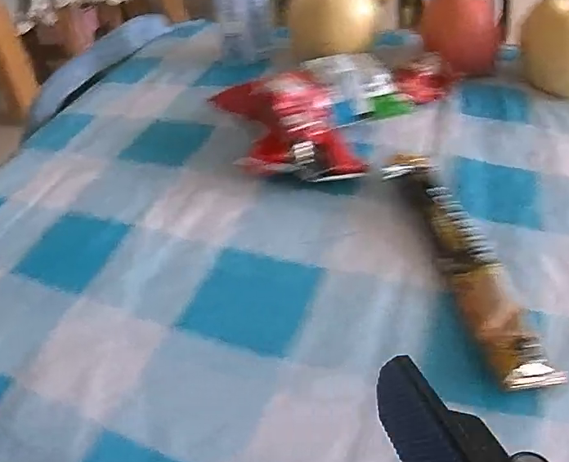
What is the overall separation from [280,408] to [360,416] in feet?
0.105

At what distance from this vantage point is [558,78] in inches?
13.62

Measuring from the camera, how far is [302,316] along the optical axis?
22.7 cm

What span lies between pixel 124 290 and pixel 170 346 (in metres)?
0.046

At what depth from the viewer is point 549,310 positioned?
215 mm

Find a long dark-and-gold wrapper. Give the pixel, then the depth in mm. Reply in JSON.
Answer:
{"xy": [472, 276], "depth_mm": 223}

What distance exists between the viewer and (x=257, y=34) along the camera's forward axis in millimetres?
416

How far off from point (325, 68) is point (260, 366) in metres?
0.223

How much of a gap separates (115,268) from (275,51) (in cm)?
28.1

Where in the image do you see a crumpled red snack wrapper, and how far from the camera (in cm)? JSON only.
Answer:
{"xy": [292, 133], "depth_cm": 28.7}

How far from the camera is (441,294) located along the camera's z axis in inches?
9.03

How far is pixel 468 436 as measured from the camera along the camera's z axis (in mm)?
84

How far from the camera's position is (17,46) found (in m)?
1.234

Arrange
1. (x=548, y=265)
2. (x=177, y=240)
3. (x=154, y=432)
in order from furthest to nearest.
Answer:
(x=177, y=240), (x=548, y=265), (x=154, y=432)

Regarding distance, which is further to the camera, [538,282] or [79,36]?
[79,36]

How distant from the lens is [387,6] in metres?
1.292

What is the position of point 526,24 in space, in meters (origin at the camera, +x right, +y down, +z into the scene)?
(0.204, -0.164, 0.352)

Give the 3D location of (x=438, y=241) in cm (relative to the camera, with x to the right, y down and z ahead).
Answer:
(7.8, 0.5, 24.6)

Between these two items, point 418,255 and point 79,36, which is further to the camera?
point 79,36
